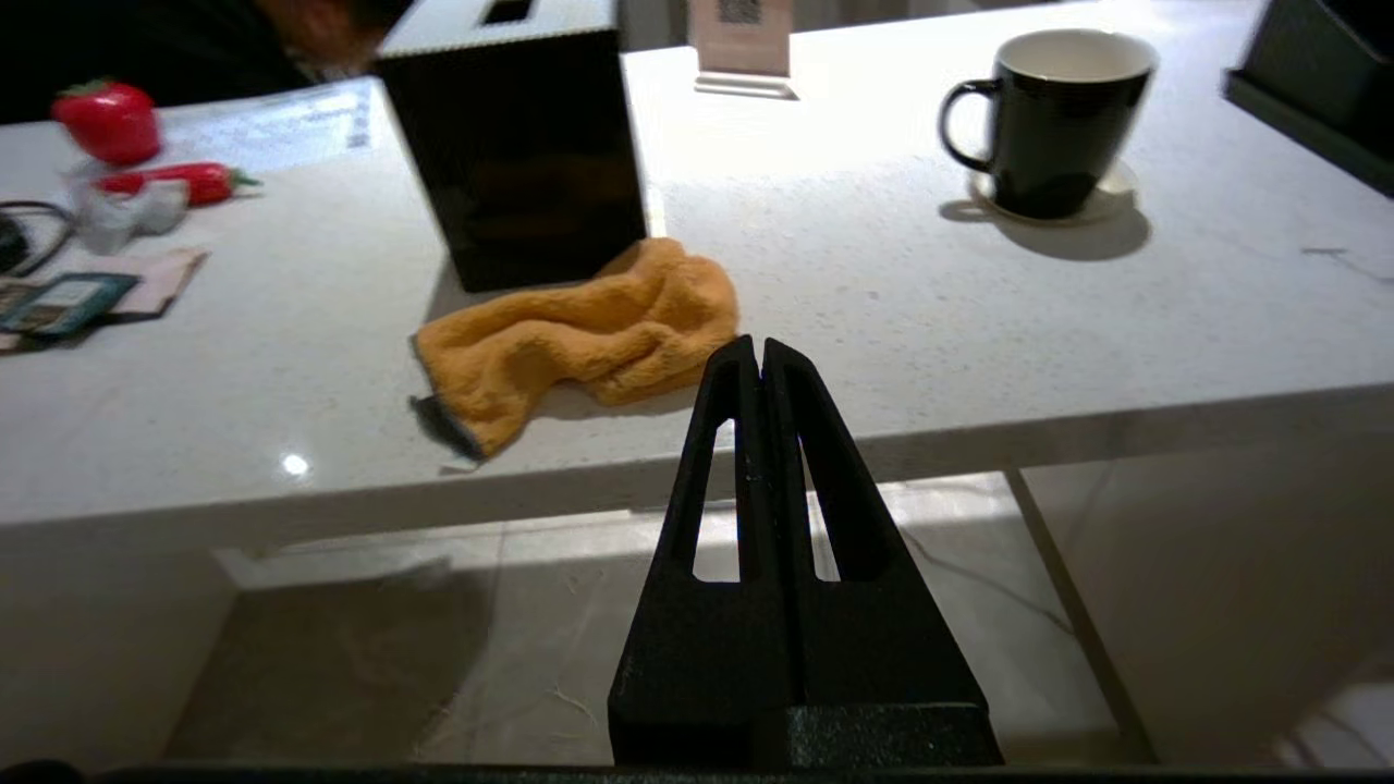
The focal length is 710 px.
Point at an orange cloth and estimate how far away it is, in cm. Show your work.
Location: (577, 343)
Edges: (558, 287), (603, 405)
Size in the image = sqrt((603 - 558)^2 + (405 - 287)^2) = 126 px
Real size ≈ 6.9 cm
Distance from the camera = focal length * real size / size in the image = 710 * 6.9 / 126 = 38.9 cm
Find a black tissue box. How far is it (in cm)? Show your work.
Location: (523, 143)
Edges: (411, 155), (630, 120)
Size in the image = sqrt((630 - 411)^2 + (155 - 120)^2) = 222 px
Real size ≈ 12.5 cm
Distance from the camera = focal length * real size / size in the image = 710 * 12.5 / 222 = 40.0 cm
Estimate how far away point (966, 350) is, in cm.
39.1
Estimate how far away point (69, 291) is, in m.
0.491
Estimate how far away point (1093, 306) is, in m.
0.407
